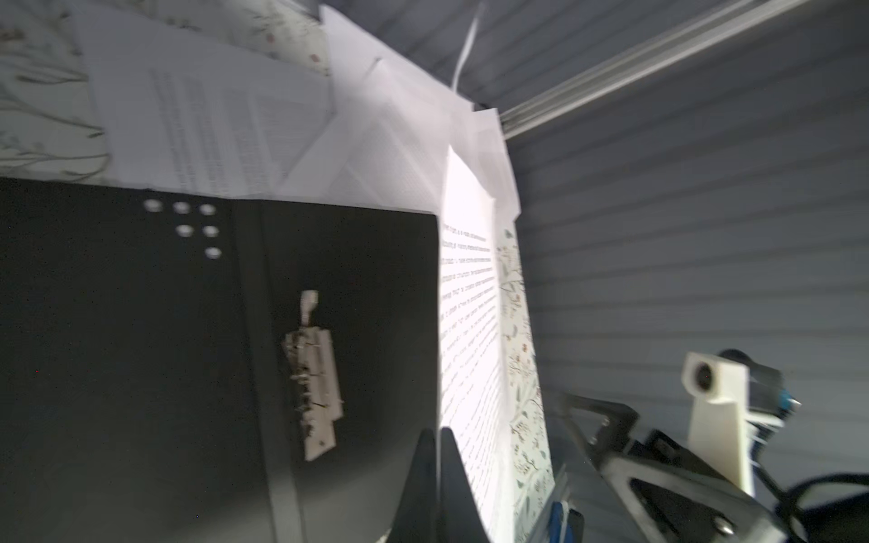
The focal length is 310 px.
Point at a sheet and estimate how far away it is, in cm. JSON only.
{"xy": [212, 116], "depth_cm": 23.3}
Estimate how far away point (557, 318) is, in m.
0.670
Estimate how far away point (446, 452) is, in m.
0.081
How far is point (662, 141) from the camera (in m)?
0.534
